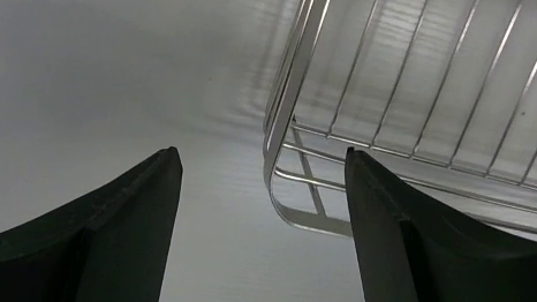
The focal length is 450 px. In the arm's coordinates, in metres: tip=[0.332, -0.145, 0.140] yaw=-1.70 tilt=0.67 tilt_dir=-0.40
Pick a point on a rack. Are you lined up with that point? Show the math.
Rack: at (464, 46)
Where the gripper would land if lowered straight down: (223, 82)
Offset right in the picture ≈ 0.162 m
Offset up in the picture ≈ 0.018 m
Picture right, in the arm's axes = (cos(yaw), sin(yaw)) = (cos(-1.70), sin(-1.70)) = (-0.129, -0.992)
Picture up, in the arm's axes = (-sin(yaw), cos(yaw)) = (0.992, -0.129)
Move = offset right × picture right + offset up × picture up = 0.162 × (-0.129, -0.992) + 0.018 × (0.992, -0.129) = (-0.003, -0.163) m
Target = tip + move = (0.332, -0.145) + (-0.003, -0.163) = (0.329, -0.308) m
Length of the move = √((-0.003)² + (-0.163)²) = 0.163 m
Lined up (within 0.02 m)? 0.163 ≥ 0.02, so no
